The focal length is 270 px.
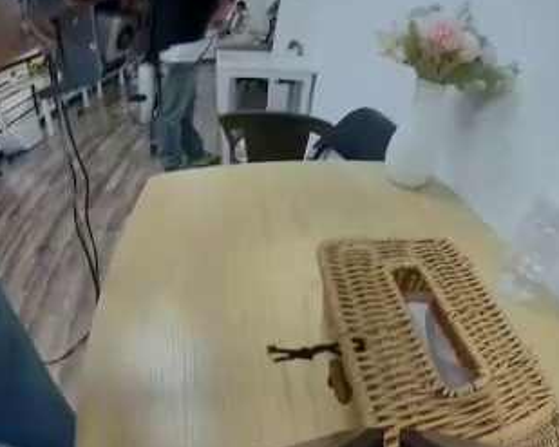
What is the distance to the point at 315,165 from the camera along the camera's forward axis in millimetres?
598

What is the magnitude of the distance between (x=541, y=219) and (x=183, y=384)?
1.374ft

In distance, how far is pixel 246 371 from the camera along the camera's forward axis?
23.8 centimetres

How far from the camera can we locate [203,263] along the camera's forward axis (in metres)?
0.366

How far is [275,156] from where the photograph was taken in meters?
1.352

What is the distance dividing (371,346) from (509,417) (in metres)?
0.101

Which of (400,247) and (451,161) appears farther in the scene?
(451,161)

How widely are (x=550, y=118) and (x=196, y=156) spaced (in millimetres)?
2542

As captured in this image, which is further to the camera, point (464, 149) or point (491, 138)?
point (464, 149)

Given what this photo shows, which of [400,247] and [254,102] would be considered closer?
[400,247]

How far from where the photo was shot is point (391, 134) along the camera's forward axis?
71.9cm

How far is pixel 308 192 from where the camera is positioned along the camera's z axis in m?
0.500

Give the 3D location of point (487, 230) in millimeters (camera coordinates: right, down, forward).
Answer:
(363, -7, 398)

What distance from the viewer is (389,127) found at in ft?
2.452

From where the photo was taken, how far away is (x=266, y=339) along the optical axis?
0.264 metres

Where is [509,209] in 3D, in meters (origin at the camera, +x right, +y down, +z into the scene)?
(0.382, -0.050, 0.367)

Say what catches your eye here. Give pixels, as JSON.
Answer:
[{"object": "wicker box", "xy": [433, 341]}, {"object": "dark latch cord", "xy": [308, 355]}, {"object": "glass jar", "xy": [541, 247]}]

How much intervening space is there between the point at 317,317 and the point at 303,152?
1133 mm
